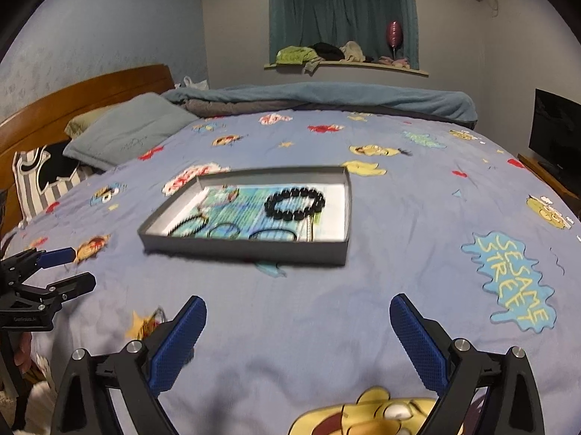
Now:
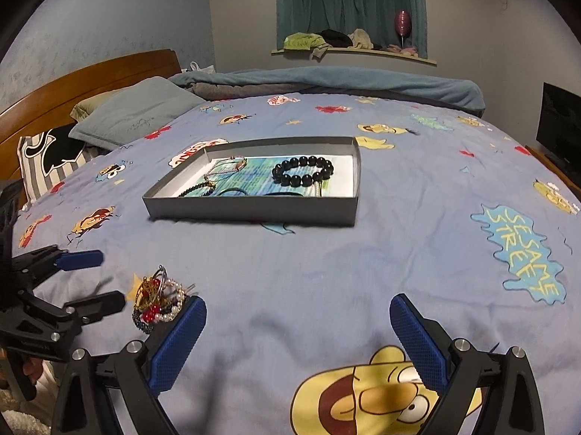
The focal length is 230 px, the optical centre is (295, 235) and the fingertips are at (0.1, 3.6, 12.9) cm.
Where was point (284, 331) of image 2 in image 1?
[278, 375]
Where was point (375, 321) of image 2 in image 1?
[362, 365]
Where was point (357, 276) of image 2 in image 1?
[346, 321]
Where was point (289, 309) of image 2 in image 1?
[281, 354]
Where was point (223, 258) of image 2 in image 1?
[219, 300]
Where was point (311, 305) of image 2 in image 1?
[303, 350]
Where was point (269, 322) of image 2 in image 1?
[264, 367]
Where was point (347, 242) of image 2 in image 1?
[338, 284]
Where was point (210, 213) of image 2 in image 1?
[204, 251]
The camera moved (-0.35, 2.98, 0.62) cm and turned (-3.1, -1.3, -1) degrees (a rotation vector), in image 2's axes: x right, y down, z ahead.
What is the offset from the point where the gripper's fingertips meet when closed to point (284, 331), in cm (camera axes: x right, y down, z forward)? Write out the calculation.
Match in image 1: (278, 375)
Lens distortion: too large to triangulate
Depth ≈ 14.6 cm
Right of the camera ≈ -0.8 cm
Down from the camera ≈ 6.5 cm
Offset = (right, down, depth) - fingertips = (-0.8, 6.5, 14.6) - (0.1, 3.6, 12.9) = (-0.9, 2.9, 1.7) cm
If I closed now, would that point be between the fingertips? no
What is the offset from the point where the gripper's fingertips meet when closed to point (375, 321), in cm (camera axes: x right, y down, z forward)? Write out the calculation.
Match in image 1: (362, 365)
Lens distortion: too large to triangulate
Depth ≈ 14.1 cm
Right of the camera ≈ 5.4 cm
Down from the camera ≈ 5.9 cm
Offset = (right, down, depth) - fingertips = (5.4, 5.9, 14.1) - (0.1, 3.6, 12.9) = (5.3, 2.3, 1.2) cm
If I closed now, would that point be between the fingertips? no
